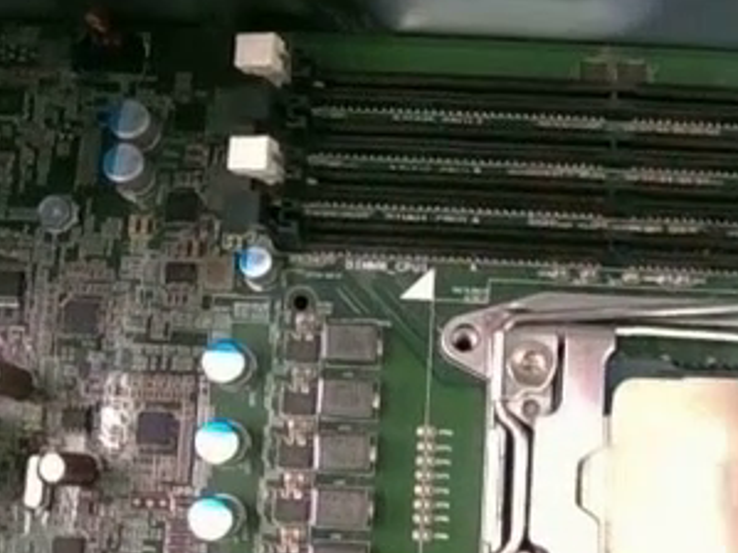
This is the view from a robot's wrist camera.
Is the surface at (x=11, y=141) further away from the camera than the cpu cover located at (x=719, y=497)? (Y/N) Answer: Y
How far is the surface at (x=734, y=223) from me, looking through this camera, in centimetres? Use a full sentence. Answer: Along the camera's viewing axis, the surface at (x=734, y=223) is 19.0 centimetres out.
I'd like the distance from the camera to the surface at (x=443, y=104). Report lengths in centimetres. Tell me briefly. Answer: The depth of the surface at (x=443, y=104) is 19.7 centimetres.
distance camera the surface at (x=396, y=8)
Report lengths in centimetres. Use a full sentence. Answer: The distance between the lens and the surface at (x=396, y=8) is 20.3 centimetres.
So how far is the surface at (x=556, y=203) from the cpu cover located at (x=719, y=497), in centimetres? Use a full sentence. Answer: Taking depth into account, the surface at (x=556, y=203) and the cpu cover located at (x=719, y=497) are 6.4 centimetres apart.
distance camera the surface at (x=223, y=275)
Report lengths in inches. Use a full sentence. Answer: The surface at (x=223, y=275) lies at roughly 7.6 inches from the camera.
